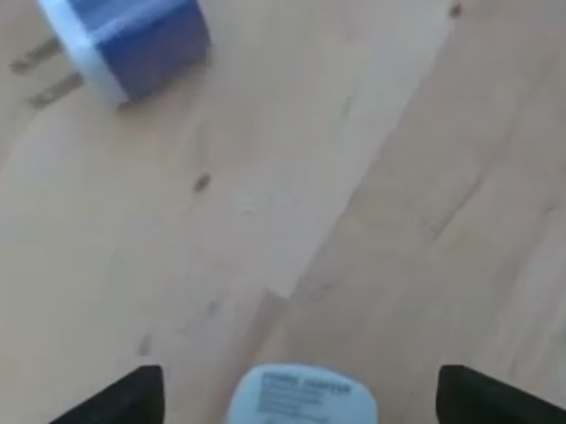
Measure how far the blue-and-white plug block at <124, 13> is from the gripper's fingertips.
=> Distance is 9 centimetres.
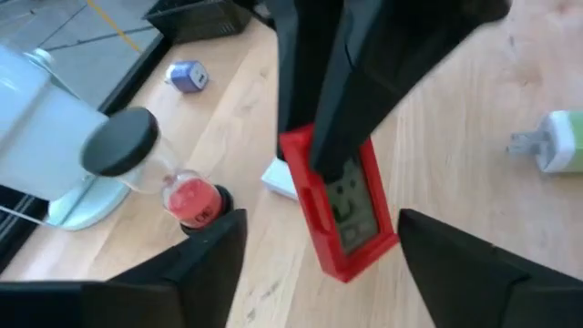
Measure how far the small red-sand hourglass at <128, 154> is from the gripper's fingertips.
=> Distance is 11 centimetres.
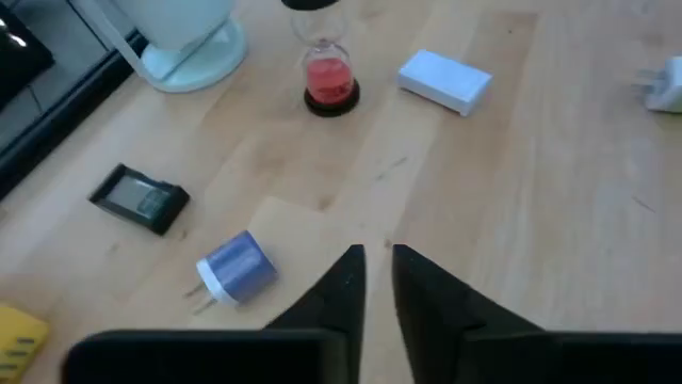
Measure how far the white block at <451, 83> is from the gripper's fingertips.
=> Distance is 19 centimetres.
